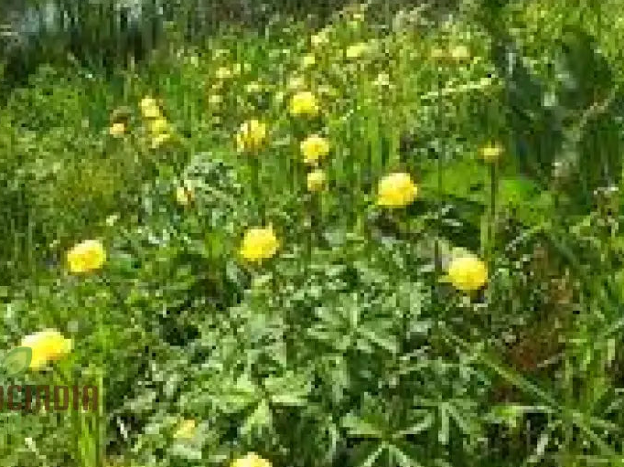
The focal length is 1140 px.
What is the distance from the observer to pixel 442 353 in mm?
1828

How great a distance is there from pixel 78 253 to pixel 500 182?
34.5 inches

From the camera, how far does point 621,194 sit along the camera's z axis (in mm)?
2039

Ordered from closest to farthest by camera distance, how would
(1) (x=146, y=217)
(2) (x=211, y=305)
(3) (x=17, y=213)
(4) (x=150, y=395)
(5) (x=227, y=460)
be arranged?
(5) (x=227, y=460), (4) (x=150, y=395), (2) (x=211, y=305), (1) (x=146, y=217), (3) (x=17, y=213)

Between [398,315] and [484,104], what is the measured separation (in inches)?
43.1

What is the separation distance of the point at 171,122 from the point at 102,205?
59 cm

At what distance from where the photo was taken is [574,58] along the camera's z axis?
2.30 meters

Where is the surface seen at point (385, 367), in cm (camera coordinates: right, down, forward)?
(11, 20, 172)

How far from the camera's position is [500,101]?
237cm

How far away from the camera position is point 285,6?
23.0 feet

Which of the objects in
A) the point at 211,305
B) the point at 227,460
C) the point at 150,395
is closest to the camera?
the point at 227,460

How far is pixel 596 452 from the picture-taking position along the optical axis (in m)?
1.81

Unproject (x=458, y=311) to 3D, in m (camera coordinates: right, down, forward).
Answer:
(0.25, 0.13, 1.91)

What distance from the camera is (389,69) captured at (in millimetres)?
3552

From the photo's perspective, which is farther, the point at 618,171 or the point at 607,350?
the point at 618,171

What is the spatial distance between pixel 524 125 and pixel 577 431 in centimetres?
68

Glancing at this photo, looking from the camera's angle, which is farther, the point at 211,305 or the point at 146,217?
the point at 146,217

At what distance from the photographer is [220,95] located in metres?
3.66

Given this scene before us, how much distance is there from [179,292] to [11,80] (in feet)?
13.5

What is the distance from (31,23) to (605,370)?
17.9ft

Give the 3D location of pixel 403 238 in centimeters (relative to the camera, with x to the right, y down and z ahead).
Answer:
(17, 1, 218)

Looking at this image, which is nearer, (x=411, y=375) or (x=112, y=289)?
(x=411, y=375)

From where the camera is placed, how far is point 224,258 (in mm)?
2326
